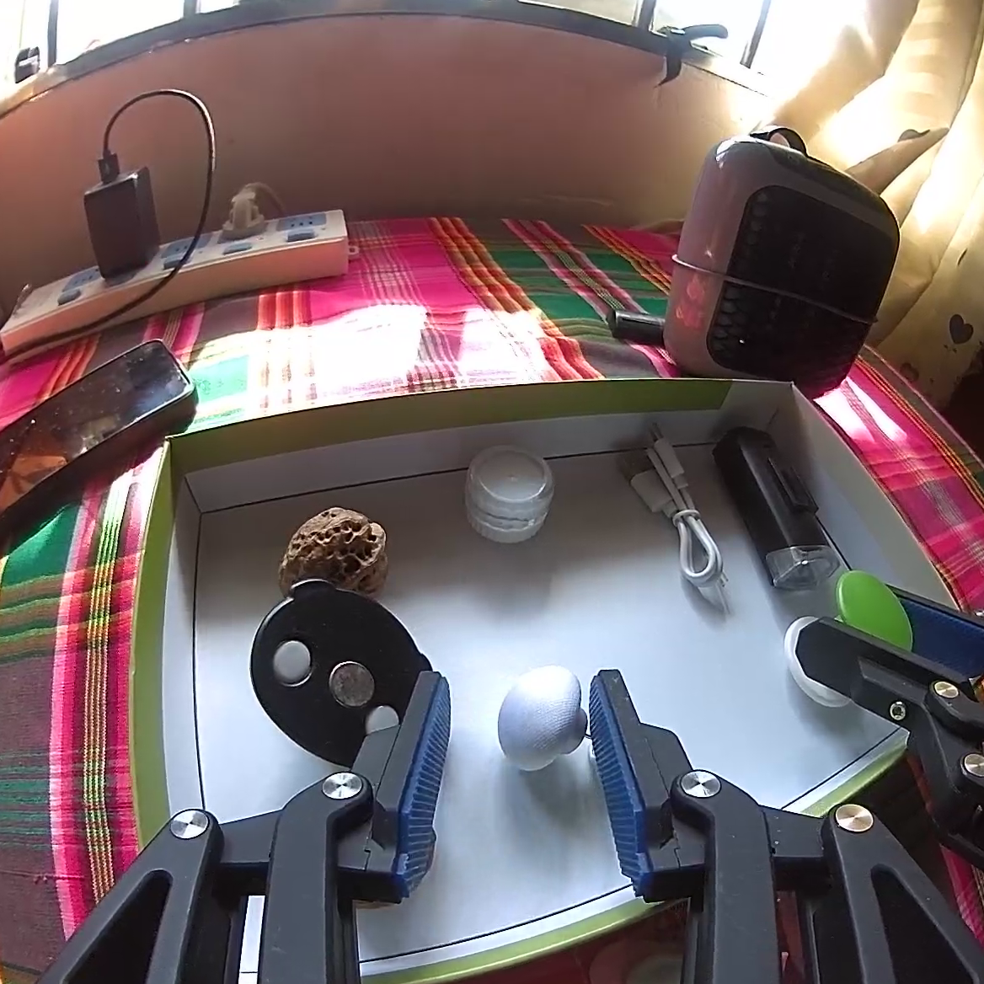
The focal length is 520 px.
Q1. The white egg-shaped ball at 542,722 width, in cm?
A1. The white egg-shaped ball at 542,722: about 2.1cm.

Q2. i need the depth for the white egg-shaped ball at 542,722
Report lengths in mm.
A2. I'd say 108mm.

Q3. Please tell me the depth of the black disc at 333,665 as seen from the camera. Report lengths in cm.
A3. Close to 10.6cm.

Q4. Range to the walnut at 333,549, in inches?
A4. Close to 4.8in.

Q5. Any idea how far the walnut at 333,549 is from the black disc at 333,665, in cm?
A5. Close to 3.0cm.

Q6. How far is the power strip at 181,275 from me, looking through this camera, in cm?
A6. Looks like 22.8cm.

